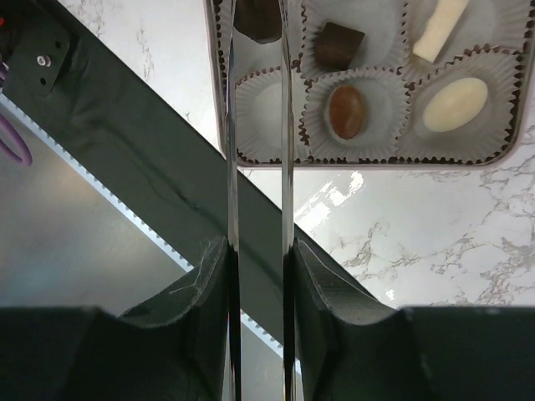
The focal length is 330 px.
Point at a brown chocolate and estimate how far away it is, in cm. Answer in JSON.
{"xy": [338, 42], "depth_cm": 20.9}
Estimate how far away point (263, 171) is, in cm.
28.5
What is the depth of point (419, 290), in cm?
28.5
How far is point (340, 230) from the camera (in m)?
0.28
